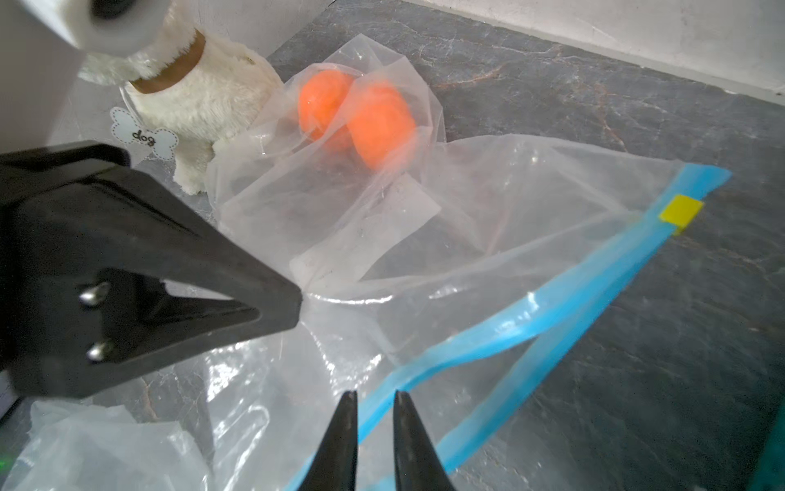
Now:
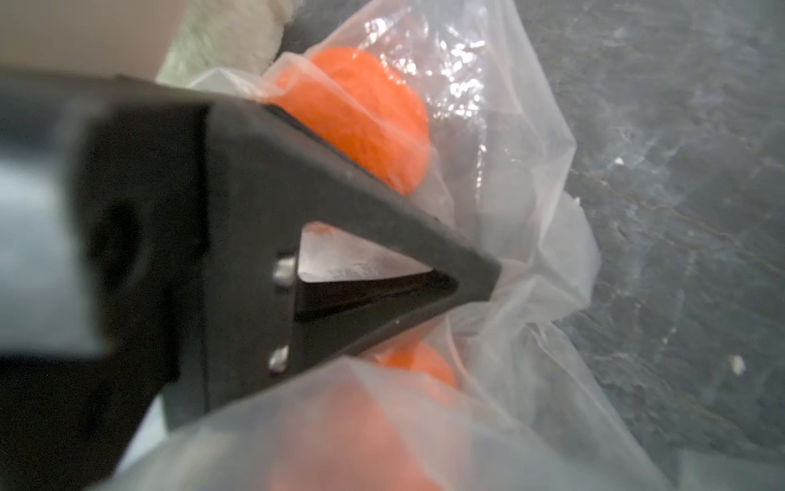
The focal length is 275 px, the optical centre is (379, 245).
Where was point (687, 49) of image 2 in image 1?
[479, 134]
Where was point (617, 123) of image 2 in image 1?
[454, 164]
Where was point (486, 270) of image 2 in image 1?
moved
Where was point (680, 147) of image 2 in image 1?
[477, 172]
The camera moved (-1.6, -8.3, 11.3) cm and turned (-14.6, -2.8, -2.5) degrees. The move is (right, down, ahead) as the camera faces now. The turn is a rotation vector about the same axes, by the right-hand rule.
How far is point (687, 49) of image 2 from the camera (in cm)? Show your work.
Same point in image 1: (479, 134)
Lens distortion: small, but non-square pixels can throw off triangulation
Estimated depth ≈ 11.8 cm
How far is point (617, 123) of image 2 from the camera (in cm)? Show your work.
Same point in image 1: (454, 164)
Lens distortion: small
With the camera's turn undone = (454, 164) rotated by (14.6, 2.8, 2.5) degrees = (484, 82)
Disparity in x = 484 − 617 = -133 px
Pixels from centre = 484 − 379 = 105 px
Depth = (focal length × move right − pixels from centre × move ahead) / disparity = (275 × (-1.6) − 105 × 11.3) / (-133) = (-440 − 1186.5) / (-133) = -1626.5 / (-133) = 12.2 cm
